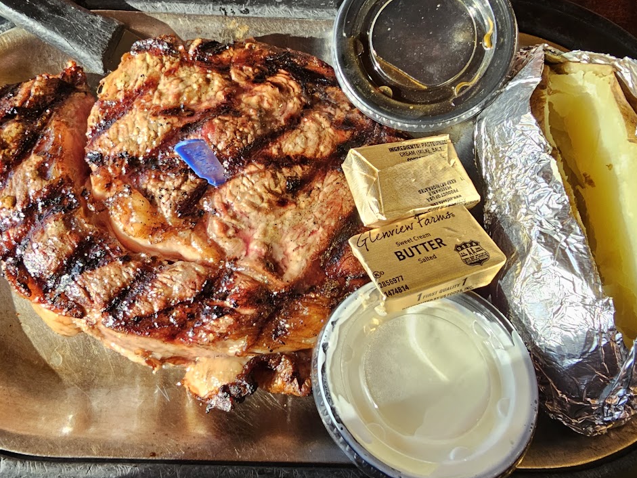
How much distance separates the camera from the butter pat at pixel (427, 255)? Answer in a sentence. It's roughly 206 millimetres from the lens.
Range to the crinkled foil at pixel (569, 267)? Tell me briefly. Maybe 201 millimetres.
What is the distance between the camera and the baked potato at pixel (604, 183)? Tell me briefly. Around 219 millimetres.
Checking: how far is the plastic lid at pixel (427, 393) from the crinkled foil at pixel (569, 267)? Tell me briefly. Somewhere around 60 millimetres.
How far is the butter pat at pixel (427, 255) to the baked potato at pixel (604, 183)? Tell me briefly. About 68 millimetres apart.
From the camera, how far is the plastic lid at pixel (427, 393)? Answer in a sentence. I'd say 204 millimetres.
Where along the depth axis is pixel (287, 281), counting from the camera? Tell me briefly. Roughly 211 millimetres from the viewpoint.
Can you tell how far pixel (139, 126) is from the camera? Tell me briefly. 215 millimetres.
